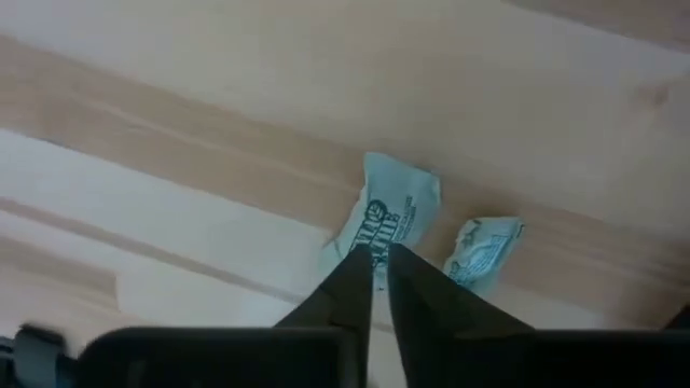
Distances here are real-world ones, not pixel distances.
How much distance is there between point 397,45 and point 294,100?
38mm

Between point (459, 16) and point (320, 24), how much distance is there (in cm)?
4.1

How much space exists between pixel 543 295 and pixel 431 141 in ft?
0.263

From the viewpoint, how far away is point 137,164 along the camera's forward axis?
0.461ft

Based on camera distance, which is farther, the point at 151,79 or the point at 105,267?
the point at 105,267

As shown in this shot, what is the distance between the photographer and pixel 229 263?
0.157 metres

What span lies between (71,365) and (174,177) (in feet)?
0.520

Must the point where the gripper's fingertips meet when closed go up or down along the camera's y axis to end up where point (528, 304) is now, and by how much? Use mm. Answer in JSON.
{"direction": "down", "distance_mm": 26}

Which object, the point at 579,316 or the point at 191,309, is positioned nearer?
the point at 579,316

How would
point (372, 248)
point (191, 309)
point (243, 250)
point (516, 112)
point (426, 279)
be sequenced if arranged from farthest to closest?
point (191, 309) > point (243, 250) > point (372, 248) > point (516, 112) > point (426, 279)

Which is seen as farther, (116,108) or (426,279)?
(116,108)

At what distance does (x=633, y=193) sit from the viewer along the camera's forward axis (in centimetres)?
11.7

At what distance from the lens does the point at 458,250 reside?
0.416ft

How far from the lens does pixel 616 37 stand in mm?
98

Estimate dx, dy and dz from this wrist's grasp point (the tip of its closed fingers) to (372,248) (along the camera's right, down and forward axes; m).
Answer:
(-0.001, 0.001, 0.023)

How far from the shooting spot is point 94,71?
12.6 centimetres

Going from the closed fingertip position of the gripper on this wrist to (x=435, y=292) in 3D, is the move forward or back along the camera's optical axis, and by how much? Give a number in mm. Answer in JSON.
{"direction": "back", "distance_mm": 37}

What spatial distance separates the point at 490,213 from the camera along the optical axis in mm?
128

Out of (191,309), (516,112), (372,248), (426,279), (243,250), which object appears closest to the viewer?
(426,279)

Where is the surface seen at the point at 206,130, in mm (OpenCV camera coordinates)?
(-52, -24, 130)

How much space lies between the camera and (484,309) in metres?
0.066

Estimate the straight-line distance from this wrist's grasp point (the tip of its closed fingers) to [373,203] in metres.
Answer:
0.023

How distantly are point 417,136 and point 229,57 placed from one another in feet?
0.225

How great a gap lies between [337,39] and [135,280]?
149 millimetres

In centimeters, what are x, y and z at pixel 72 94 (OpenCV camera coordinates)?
(-10.3, -3.8, 13.1)

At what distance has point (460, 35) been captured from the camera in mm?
104

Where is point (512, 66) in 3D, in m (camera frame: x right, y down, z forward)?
(0.050, -0.039, 0.105)
